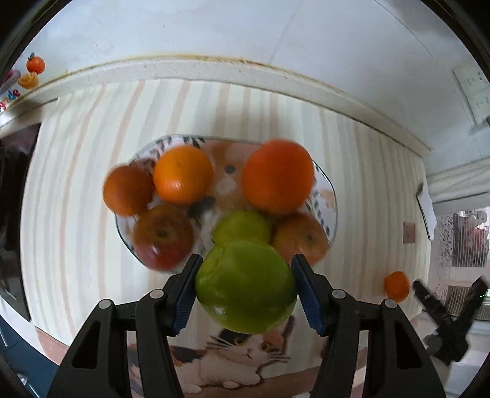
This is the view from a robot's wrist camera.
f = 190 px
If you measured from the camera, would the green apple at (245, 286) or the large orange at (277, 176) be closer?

the green apple

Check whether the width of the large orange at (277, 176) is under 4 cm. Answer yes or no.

no

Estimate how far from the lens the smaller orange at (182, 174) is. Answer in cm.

17.0 cm

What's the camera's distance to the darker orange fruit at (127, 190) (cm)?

14.5 cm

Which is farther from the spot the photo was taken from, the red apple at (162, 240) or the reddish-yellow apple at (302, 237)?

the reddish-yellow apple

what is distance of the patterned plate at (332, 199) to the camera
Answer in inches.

9.4 in

